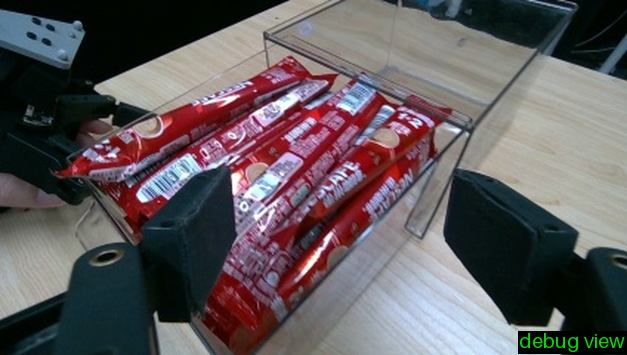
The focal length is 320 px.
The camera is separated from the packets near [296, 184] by 14.8 cm.
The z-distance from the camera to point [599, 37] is 148.4 cm.
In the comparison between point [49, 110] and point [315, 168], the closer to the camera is point [315, 168].
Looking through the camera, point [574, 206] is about 26.0 cm away.
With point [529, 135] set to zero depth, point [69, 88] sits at -4.9 cm.
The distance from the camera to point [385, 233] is 16.1 cm.
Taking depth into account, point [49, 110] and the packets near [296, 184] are 19.5 cm apart.
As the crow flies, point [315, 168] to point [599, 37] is 199.1 cm.
